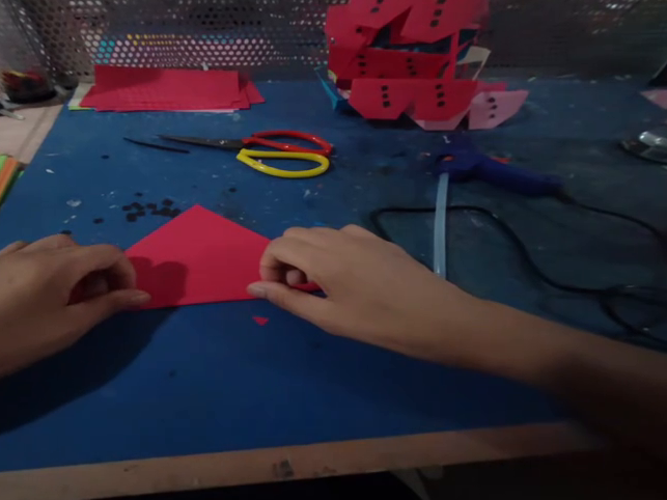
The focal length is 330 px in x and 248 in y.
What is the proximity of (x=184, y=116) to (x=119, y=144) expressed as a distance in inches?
4.33

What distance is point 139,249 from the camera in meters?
0.233

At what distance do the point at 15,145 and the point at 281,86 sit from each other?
15.24 inches

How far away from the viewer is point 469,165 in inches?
14.68

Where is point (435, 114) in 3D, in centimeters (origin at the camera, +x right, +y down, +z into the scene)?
(11.4, -21.0, 41.8)

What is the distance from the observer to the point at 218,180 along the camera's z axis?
307mm

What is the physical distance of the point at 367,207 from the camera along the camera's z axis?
1.067ft

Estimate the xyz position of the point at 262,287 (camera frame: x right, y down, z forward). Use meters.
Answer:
(-0.048, 0.034, 0.223)

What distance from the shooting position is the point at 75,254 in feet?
0.508

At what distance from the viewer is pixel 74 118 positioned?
1.070ft

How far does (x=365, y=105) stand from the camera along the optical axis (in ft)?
1.312

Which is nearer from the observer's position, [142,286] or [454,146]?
[142,286]

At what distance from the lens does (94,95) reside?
361mm

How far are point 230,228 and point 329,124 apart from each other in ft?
0.862

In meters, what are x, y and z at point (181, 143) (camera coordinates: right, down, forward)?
(-0.168, -0.161, 0.331)

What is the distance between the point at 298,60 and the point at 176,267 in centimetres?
55.5

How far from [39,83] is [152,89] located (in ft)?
0.486

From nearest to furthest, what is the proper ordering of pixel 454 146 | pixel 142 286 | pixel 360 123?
pixel 142 286 < pixel 454 146 < pixel 360 123

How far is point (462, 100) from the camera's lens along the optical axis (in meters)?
0.415

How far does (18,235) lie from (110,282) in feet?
0.371

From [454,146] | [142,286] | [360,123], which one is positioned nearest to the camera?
[142,286]
